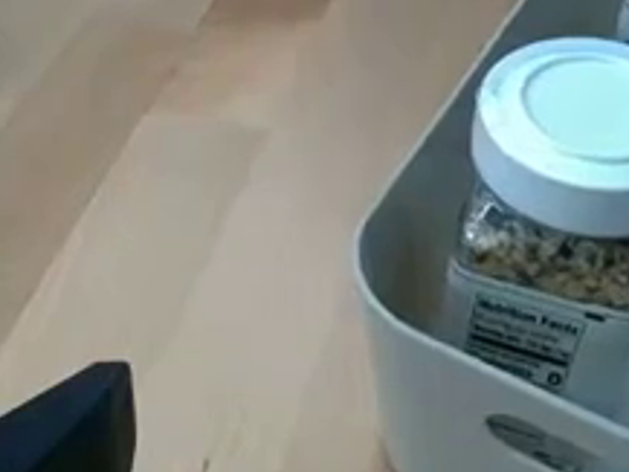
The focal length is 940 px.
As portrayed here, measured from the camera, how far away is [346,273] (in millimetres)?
298

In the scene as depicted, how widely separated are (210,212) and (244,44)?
0.300 feet

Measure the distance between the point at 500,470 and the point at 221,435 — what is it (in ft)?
0.283

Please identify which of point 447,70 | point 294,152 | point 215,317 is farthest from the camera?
point 447,70

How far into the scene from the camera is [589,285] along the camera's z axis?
18.5cm

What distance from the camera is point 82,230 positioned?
12.33 inches

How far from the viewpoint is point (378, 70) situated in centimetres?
36.4

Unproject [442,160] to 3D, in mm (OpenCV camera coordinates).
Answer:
(30, -18, 225)

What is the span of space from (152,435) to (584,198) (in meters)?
0.147

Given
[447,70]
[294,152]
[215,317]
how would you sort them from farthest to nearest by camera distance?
[447,70], [294,152], [215,317]

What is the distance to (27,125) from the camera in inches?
13.71

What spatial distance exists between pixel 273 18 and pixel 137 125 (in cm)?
7.9

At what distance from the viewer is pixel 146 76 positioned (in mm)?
364

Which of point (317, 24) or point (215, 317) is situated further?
point (317, 24)

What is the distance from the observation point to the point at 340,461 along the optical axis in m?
0.255

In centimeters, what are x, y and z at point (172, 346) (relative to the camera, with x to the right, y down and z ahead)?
(-4.3, 3.3, 28.1)

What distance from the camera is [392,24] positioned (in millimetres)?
383

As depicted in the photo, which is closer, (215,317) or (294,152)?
(215,317)

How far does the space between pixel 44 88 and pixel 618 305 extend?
0.250 meters

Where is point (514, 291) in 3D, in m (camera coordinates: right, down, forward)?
(0.041, 0.011, 0.192)

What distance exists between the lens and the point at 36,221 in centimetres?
31.6

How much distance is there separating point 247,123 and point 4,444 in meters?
0.270
